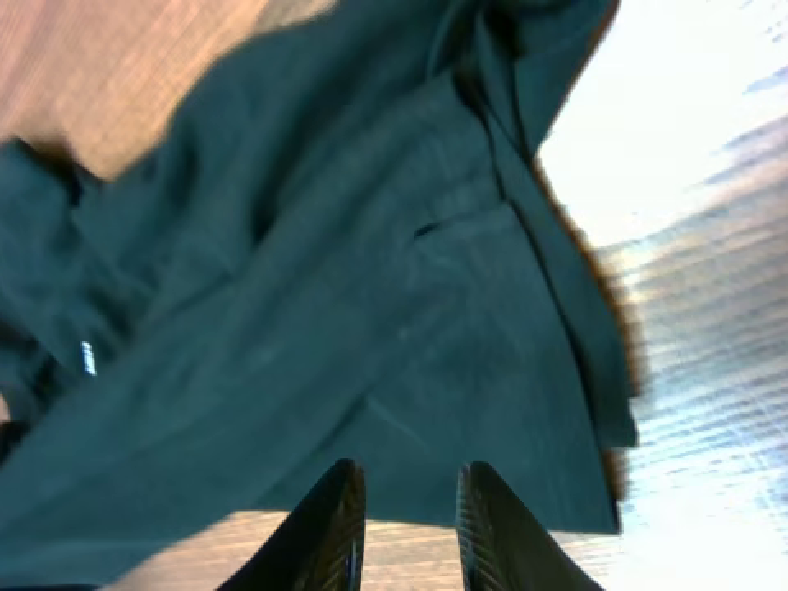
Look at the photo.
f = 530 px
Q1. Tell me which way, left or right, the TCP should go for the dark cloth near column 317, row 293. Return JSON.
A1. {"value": "left"}

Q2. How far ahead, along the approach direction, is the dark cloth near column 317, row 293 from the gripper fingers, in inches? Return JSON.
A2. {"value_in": 4.8}

